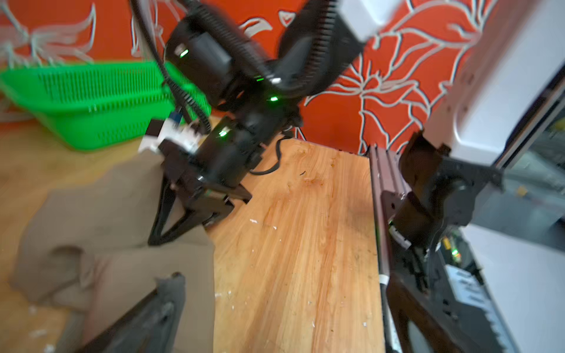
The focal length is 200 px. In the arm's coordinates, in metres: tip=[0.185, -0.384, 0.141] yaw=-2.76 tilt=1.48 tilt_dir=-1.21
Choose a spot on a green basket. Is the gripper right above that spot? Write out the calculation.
Green basket: pixel (92, 101)
Going straight down, the gripper lands: below the picture
Gap right in the picture ≈ -0.311 m
Gap up in the picture ≈ 0.273 m
Picture right, in the arm's axes = (cos(yaw), sin(yaw)) = (cos(-2.76), sin(-2.76)) = (-0.928, -0.372)
Picture up, in the arm's axes = (-sin(yaw), cos(yaw)) = (0.372, -0.928)
Move = gap right * picture right + gap up * picture up = -0.311 * (-0.928, -0.372) + 0.273 * (0.372, -0.928) = (0.390, -0.138) m
New position = tip + move = (0.185, -0.384) + (0.390, -0.138) = (0.575, -0.522) m
Length of the move = sqrt(0.390^2 + (-0.138)^2) = 0.414 m
Lined up (within 0.02 m)? 0.414 >= 0.02, so no
